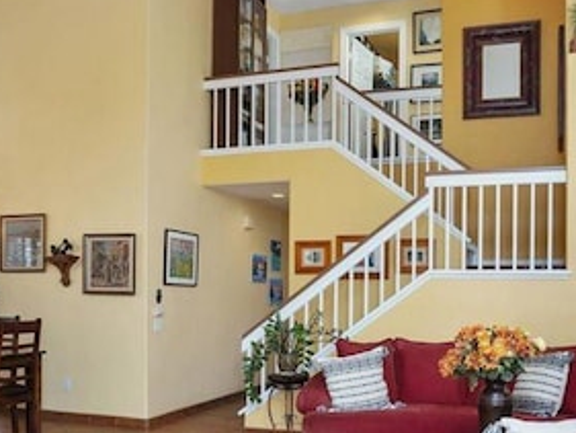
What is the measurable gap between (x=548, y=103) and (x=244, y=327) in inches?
169

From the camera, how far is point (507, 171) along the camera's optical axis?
5402 millimetres

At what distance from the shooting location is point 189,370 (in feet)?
22.9

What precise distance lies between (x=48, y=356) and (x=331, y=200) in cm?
321

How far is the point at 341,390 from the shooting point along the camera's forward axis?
14.8ft

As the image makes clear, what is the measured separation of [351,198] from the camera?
265 inches

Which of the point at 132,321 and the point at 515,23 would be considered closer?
the point at 132,321

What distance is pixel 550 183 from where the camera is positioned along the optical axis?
5.32 metres

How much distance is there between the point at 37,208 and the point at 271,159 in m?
2.38

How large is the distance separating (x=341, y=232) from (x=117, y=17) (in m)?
2.95

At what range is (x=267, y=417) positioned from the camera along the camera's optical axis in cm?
573

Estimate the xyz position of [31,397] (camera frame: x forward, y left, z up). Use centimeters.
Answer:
(553, 209, -148)

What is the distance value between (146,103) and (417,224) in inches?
108

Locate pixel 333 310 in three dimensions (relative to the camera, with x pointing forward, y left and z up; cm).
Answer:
(582, -39, -82)

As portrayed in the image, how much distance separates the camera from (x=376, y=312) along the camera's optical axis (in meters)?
5.42

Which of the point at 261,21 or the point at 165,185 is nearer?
the point at 165,185

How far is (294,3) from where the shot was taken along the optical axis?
10.1 metres

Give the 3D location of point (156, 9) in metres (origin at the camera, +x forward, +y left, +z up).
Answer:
(6.83, 1.24, 1.94)

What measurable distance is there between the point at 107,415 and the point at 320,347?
2.28 metres

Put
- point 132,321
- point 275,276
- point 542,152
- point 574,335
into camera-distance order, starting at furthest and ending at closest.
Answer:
point 275,276, point 542,152, point 132,321, point 574,335

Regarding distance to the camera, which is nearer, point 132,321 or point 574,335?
point 574,335

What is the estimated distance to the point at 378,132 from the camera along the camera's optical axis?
24.2ft

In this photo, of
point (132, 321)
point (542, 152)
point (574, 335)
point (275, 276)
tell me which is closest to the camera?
point (574, 335)
